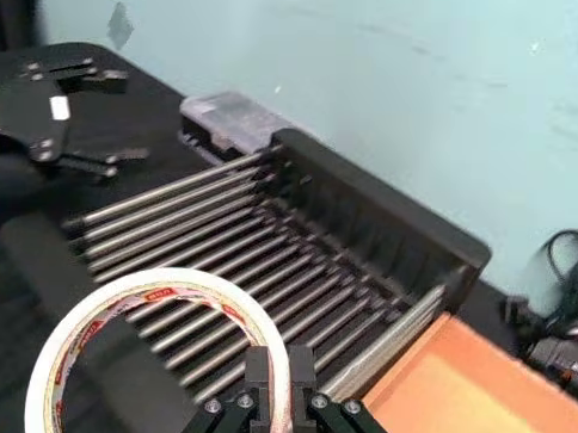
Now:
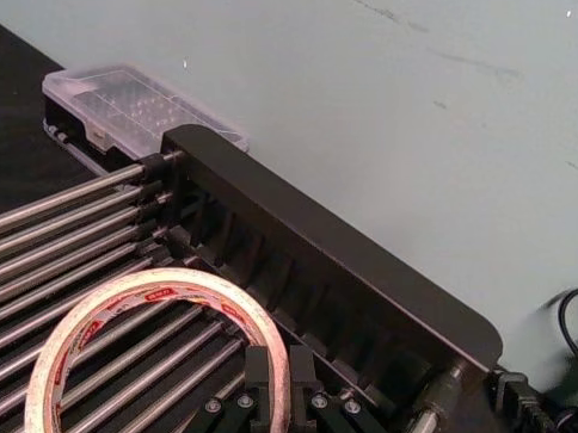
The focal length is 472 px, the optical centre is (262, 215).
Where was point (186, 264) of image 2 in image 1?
[284, 222]
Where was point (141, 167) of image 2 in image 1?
[258, 154]
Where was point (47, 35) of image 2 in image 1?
[171, 71]
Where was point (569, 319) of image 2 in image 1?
[554, 253]
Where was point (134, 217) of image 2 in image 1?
[252, 188]
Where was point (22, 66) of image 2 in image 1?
[155, 95]
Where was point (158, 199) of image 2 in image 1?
[266, 178]
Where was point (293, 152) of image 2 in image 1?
[358, 148]
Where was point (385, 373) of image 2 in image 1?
[419, 283]
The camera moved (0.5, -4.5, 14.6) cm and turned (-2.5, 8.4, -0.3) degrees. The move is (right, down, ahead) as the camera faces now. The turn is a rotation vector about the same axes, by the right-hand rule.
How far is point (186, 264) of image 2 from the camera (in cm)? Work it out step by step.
In image 1: (284, 222)
Lens distortion: small
With the camera's turn undone = (284, 222) rotated by (2.5, -8.4, 0.3) degrees = (215, 201)
Shift in y = 201 - 264 = -63 px
Pixels from centre = 201 - 215 = -14 px
Depth = (focal length * move down - pixels from centre * move ahead) / shift = (472 * (-4.5) - (-14) * 14.6) / (-63) = (-2124 - (-204.4)) / (-63) = -1919.6 / (-63) = 30.5 cm
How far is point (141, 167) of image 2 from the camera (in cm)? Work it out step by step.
In image 1: (258, 154)
Lens distortion: small
With the camera's turn undone = (258, 154) rotated by (2.5, -8.4, 0.3) degrees = (188, 132)
Shift in x = 188 - 141 = 47 px
Pixels from centre = 188 - 262 = -74 px
Depth = (focal length * move right - pixels from centre * move ahead) / shift = (472 * 0.5 - (-74) * 14.6) / 47 = (236 - (-1080.4)) / 47 = 1316.4 / 47 = 28.0 cm
